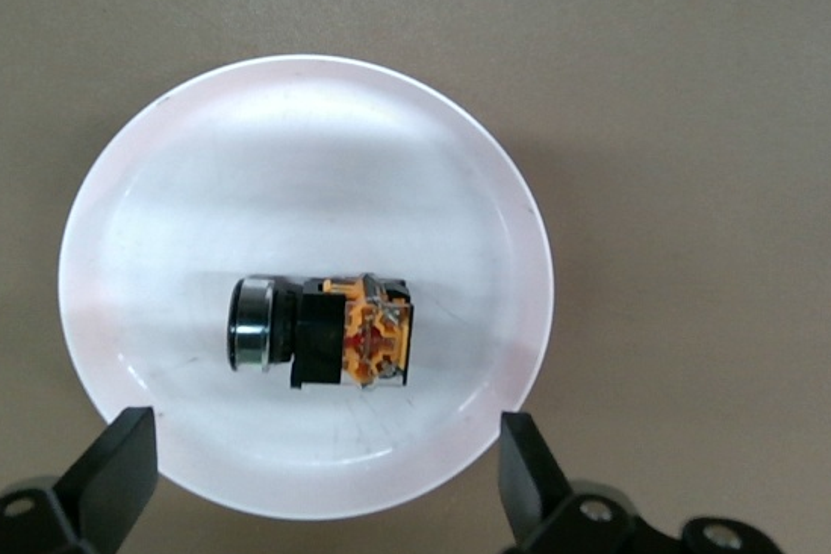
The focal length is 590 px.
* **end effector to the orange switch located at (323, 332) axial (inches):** 1.7
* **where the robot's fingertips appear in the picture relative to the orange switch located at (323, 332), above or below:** below
